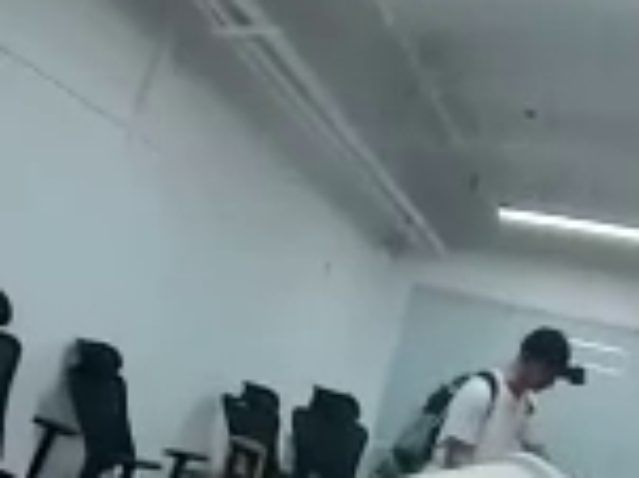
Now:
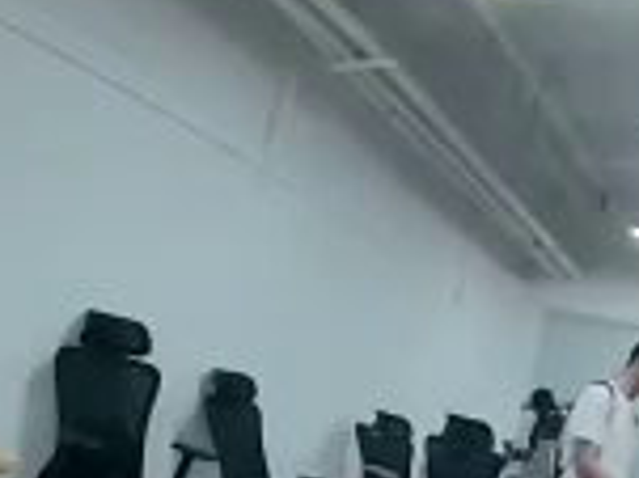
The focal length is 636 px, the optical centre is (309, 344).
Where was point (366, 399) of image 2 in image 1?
[231, 370]
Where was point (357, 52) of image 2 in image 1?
[239, 18]
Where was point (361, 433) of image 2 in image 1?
[228, 404]
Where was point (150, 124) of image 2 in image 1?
[17, 80]
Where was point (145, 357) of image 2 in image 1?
[5, 327]
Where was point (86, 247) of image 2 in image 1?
out of view
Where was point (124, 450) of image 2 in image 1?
out of view
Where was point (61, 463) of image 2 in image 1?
out of view
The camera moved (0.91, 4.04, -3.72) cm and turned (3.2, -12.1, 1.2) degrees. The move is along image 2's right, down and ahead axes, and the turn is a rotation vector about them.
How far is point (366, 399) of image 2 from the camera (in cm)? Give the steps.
In image 1: (231, 370)
Lens distortion: small
With the camera's turn undone = (231, 370) rotated by (-3.2, 12.1, -1.2) degrees = (367, 406)
Disparity in y = 406 - 399 = 7 px, too small to triangulate
Estimated depth: about 434.9 cm
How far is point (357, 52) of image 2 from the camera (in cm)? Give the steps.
In image 1: (239, 18)
Lens distortion: too large to triangulate
Estimated depth: about 303.6 cm
